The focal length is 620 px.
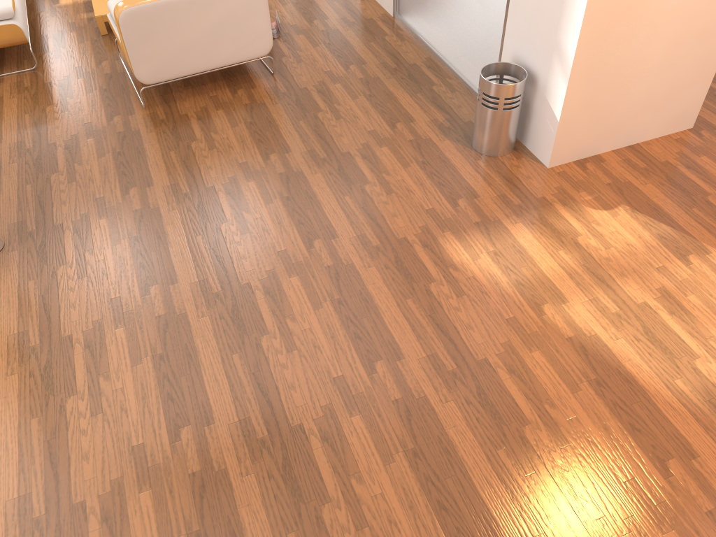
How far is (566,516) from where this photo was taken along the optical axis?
2094 mm

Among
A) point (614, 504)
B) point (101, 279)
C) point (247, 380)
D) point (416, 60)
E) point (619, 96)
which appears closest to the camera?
point (614, 504)

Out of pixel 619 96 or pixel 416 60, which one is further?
pixel 416 60

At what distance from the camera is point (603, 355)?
255 centimetres

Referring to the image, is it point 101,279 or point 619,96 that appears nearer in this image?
point 101,279

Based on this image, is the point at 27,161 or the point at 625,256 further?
the point at 27,161

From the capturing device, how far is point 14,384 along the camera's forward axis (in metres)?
2.53

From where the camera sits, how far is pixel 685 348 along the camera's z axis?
2.56m

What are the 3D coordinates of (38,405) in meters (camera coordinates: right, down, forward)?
(-1.27, 0.54, 2.46)

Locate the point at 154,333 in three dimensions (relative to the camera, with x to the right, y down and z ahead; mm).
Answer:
(-888, 282, 2701)

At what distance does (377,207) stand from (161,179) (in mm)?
1237

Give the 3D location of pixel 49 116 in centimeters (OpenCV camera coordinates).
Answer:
(-198, -97, 397)

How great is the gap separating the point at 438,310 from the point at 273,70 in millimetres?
2403

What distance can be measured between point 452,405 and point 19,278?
2113 mm

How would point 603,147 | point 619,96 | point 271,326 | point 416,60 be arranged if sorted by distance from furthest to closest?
point 416,60
point 603,147
point 619,96
point 271,326

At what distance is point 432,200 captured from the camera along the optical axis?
3279 millimetres

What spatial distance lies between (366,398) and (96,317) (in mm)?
1283

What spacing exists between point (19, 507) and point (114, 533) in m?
0.37

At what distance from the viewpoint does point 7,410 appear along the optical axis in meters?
2.45

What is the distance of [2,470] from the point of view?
2.27 metres

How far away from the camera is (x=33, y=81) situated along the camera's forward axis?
4.30 meters

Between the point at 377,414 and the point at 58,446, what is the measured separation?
3.96 ft

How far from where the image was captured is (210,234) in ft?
10.3
